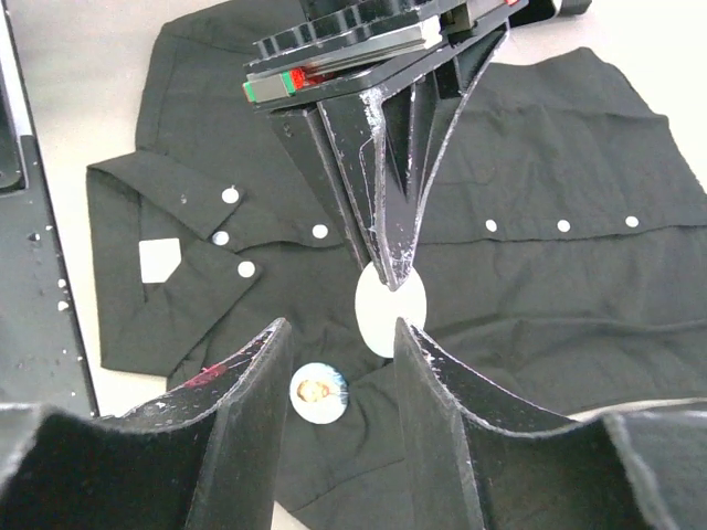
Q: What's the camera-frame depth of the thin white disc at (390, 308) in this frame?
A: 174 millimetres
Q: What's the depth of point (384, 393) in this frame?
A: 299 millimetres
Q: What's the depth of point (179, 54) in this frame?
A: 382 millimetres
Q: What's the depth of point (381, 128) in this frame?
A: 131 millimetres
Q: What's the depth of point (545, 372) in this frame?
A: 361 millimetres
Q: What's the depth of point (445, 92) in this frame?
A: 174 millimetres
